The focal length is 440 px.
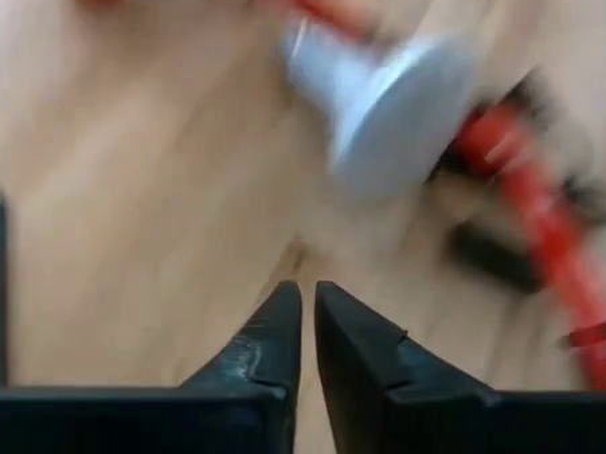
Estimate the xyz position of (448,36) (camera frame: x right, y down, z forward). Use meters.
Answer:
(0.110, -0.145, 0.338)

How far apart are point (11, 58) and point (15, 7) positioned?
3.8 cm

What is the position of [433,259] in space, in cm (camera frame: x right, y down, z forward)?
(7.8, 2.0, 26.7)

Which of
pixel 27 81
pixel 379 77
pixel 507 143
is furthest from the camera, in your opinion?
pixel 507 143

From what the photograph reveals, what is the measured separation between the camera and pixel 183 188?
0.788 ft

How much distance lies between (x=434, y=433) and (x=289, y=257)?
0.650 feet

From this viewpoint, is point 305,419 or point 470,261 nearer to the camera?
point 305,419

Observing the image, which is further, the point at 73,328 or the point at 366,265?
the point at 366,265

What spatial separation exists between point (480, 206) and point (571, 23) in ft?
0.706

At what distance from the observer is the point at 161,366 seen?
206mm

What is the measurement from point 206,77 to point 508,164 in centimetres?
19.6

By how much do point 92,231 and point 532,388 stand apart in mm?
259

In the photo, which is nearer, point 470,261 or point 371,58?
point 371,58

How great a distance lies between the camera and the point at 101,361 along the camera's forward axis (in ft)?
0.655

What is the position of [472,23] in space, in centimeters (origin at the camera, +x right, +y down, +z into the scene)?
(13.2, -16.0, 35.0)

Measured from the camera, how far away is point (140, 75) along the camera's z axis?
257 mm

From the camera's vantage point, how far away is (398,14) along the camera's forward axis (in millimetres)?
333

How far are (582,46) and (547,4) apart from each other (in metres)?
0.047

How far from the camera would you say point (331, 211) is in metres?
0.260

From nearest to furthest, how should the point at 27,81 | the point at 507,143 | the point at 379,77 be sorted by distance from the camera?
the point at 379,77, the point at 27,81, the point at 507,143

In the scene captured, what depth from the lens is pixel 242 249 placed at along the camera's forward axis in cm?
23.7

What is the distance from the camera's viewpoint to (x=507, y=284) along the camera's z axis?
0.903ft

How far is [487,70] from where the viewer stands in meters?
0.336
